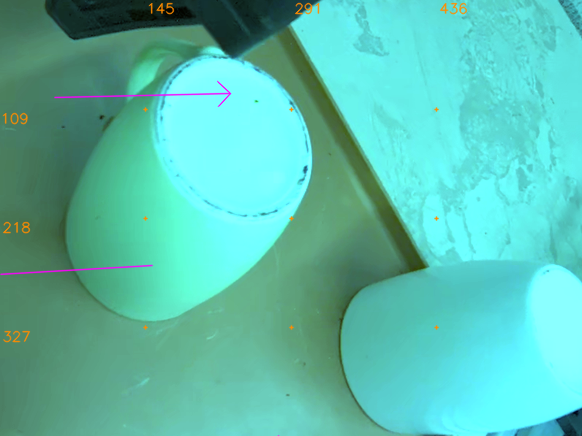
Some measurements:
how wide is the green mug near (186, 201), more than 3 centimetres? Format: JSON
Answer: {"estimate": true}
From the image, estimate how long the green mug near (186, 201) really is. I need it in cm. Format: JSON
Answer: {"estimate_cm": 11.4}
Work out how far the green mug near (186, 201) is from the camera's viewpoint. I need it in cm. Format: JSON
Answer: {"estimate_cm": 15.1}
